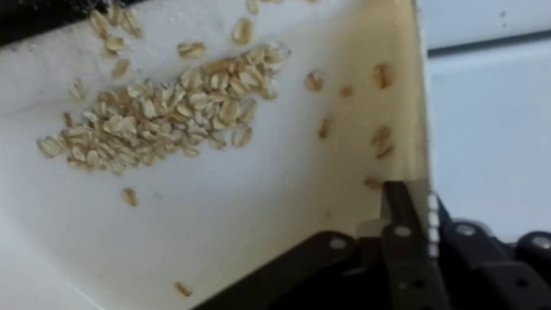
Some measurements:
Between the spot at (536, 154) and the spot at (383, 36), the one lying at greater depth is the spot at (536, 154).
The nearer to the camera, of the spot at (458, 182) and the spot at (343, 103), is the spot at (343, 103).
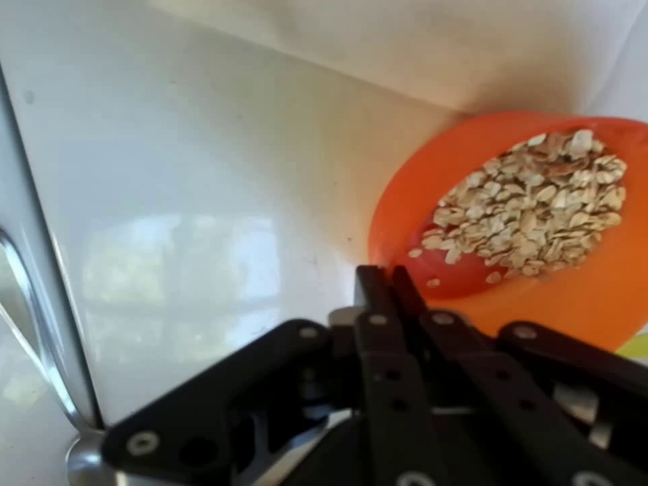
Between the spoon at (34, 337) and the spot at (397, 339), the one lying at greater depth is the spoon at (34, 337).
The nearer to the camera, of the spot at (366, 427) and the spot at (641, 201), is the spot at (366, 427).
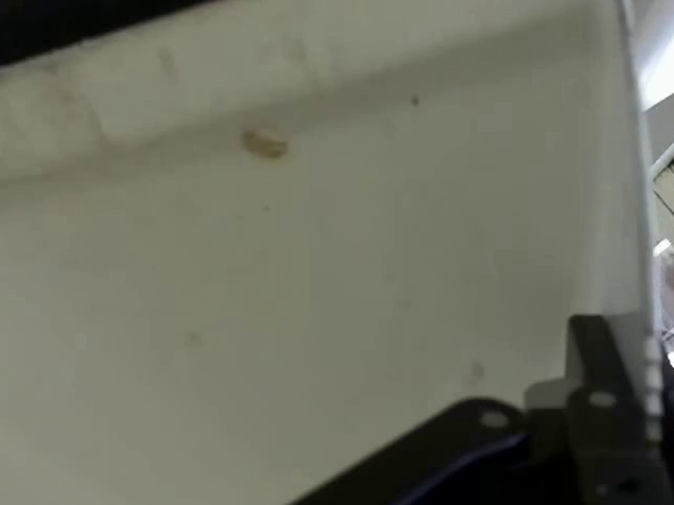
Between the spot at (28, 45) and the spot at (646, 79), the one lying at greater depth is the spot at (646, 79).
